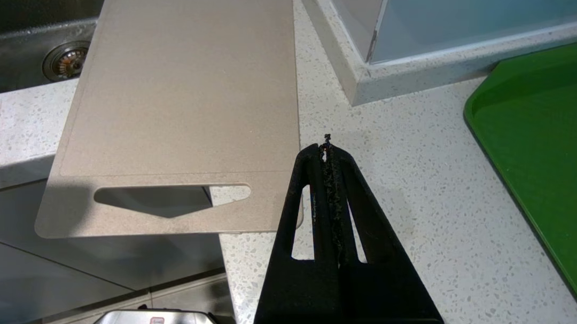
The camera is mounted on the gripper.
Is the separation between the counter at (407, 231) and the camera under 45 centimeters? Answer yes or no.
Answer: Yes.
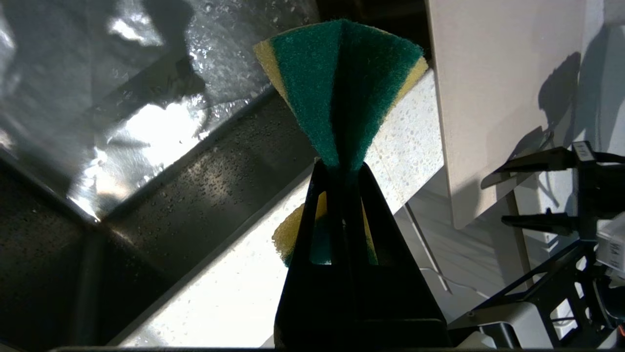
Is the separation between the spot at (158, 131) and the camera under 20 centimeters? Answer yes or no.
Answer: No.
